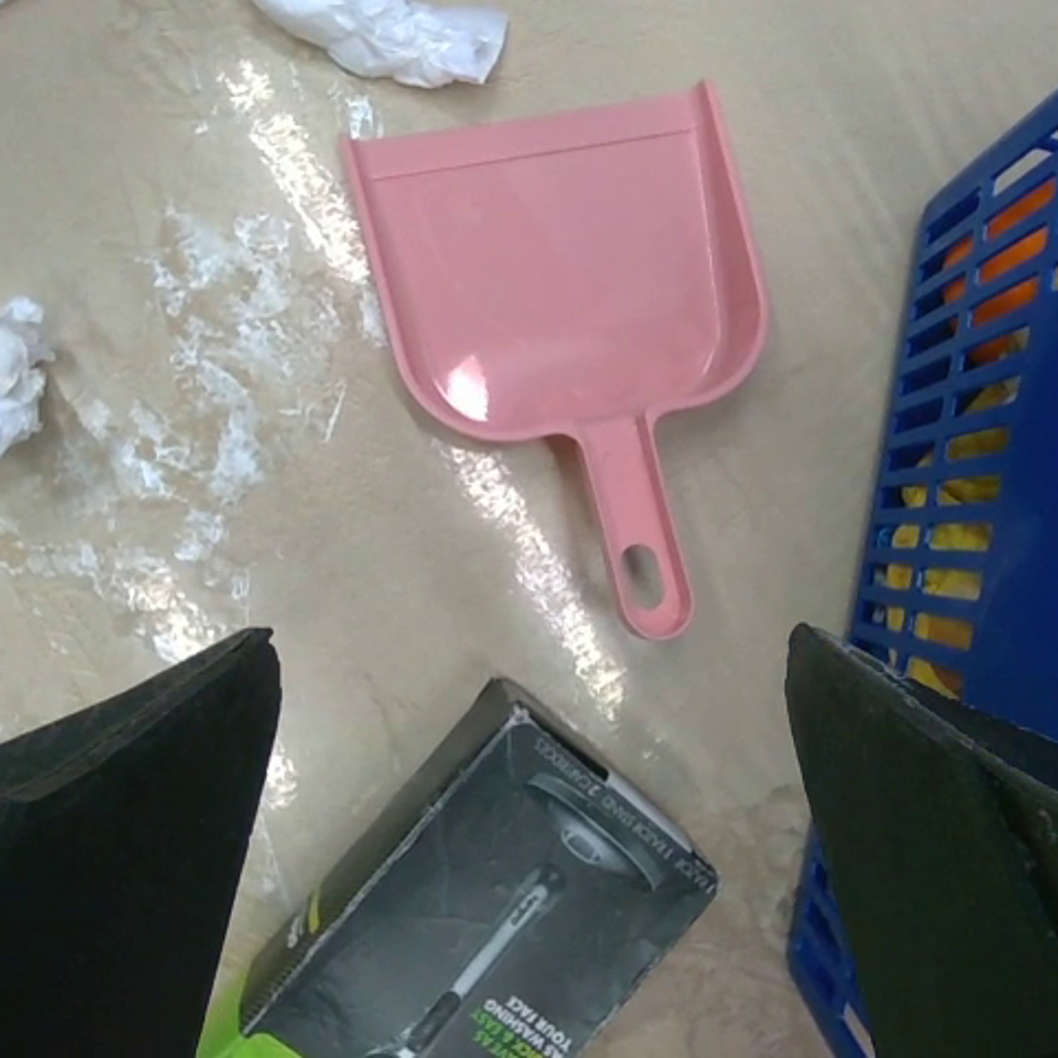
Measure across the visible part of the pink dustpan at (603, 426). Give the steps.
Actual size ≈ 20.3 cm
Edges: (530, 119), (654, 638)
Size in the image = √((654 - 530)² + (638 - 119)²) = 534 px
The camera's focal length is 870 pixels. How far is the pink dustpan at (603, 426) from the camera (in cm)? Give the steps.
Depth = focal length · actual size / size in the image = 870 · 20.3 / 534 = 33.1 cm
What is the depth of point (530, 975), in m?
0.291
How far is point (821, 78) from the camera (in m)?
0.349
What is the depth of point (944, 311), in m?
0.317
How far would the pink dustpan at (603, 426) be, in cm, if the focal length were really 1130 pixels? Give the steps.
Depth = focal length · actual size / size in the image = 1130 · 20.3 / 534 = 43.0 cm
